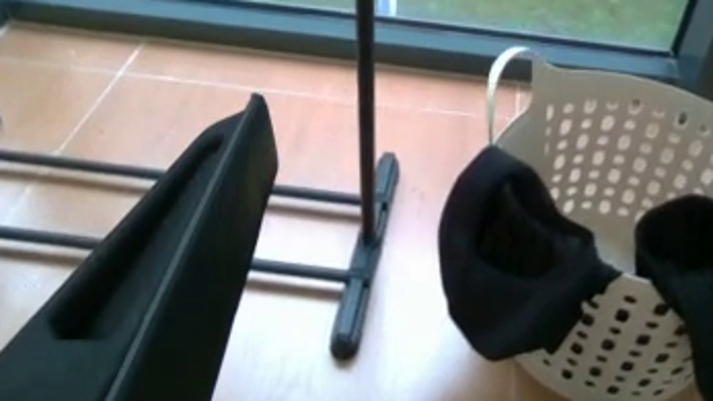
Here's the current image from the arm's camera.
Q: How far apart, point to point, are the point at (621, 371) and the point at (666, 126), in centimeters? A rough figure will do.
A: around 38 centimeters
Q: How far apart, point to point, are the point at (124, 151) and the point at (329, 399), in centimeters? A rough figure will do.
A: around 69 centimeters
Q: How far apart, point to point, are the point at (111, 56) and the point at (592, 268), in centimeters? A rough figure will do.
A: around 121 centimeters
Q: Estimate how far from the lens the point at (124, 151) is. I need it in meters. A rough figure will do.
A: around 1.34 meters
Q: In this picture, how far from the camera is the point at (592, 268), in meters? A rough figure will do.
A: around 0.69 meters
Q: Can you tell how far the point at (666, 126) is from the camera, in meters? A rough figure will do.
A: around 0.94 meters
